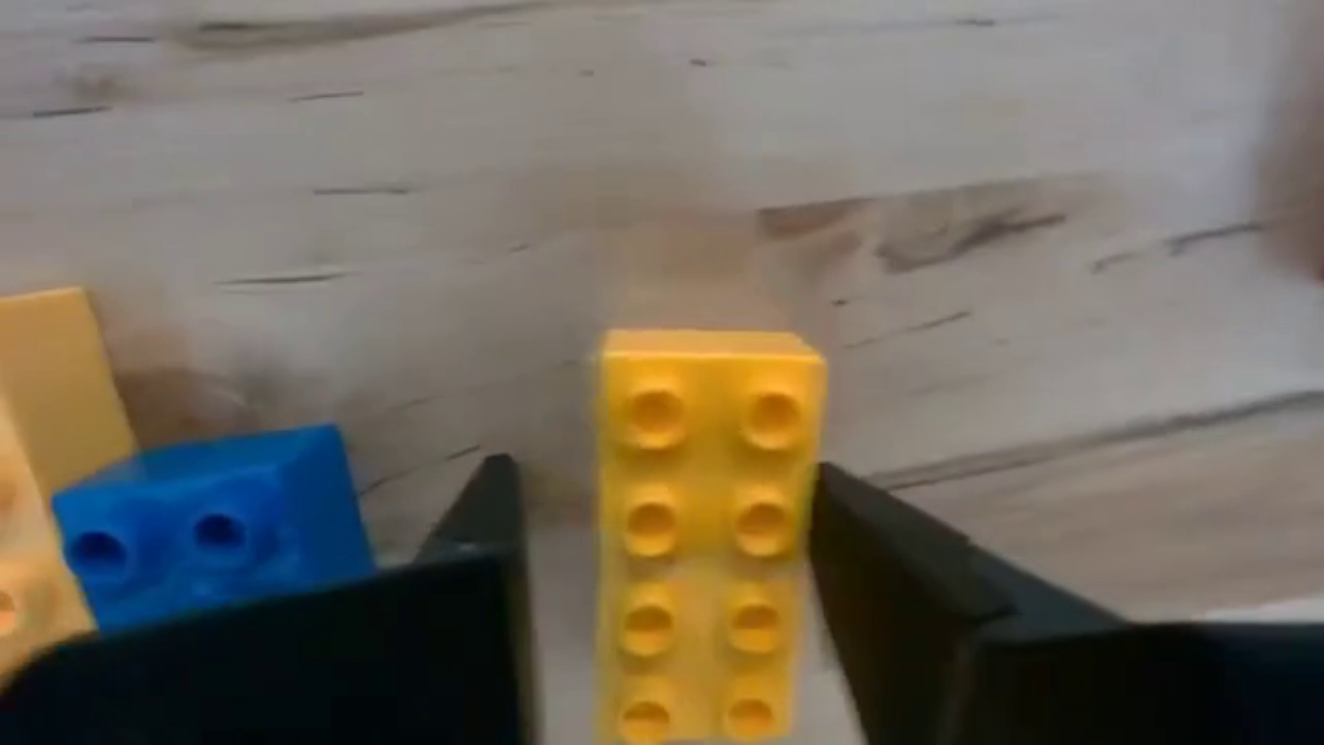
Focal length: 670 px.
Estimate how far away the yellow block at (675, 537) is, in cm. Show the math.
Physical size ≈ 3.0 cm
Endpoints: (600, 537), (803, 537)
Size in pixels = 803 − 600 = 203 px
Distance = focal length × physical size ÷ size in pixels = 670 × 3.0 ÷ 203 = 9.9 cm
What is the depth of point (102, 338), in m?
0.101
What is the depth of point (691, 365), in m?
0.092
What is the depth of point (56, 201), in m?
0.096
